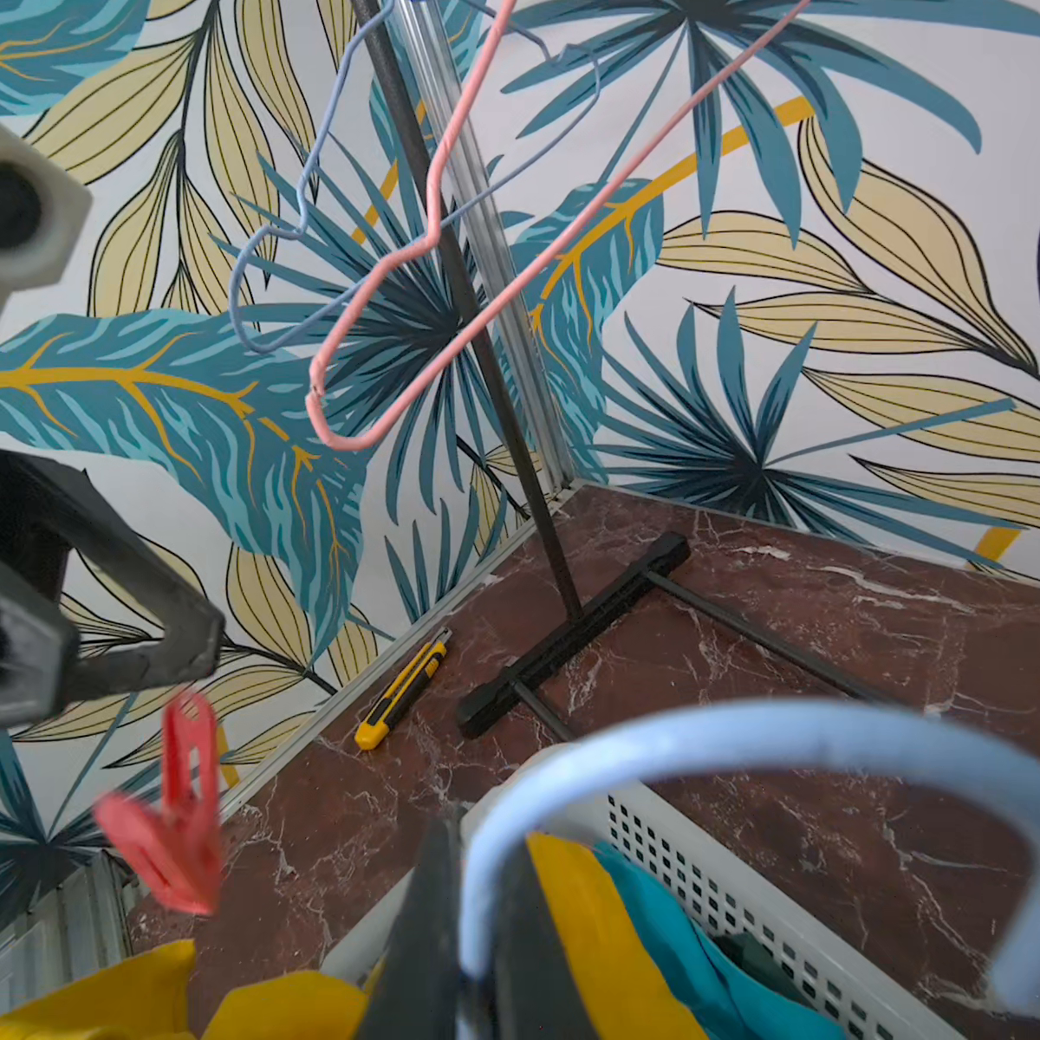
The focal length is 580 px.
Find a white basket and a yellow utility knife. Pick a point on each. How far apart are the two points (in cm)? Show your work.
White basket: pixel (723, 893), depth ~ 31.3 cm
Yellow utility knife: pixel (411, 680), depth ~ 63.9 cm
Offset in the image plane ~ 20.1 cm
Depth offset = 63.9 - 31.3 = 32.6 cm
Distance = sqrt(offset in the image plane**2 + depth offset**2) = sqrt(20.1**2 + 32.6**2) = 38.3 cm
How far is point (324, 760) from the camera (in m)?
0.617
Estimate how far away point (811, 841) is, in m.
0.399
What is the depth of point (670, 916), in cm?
33.3
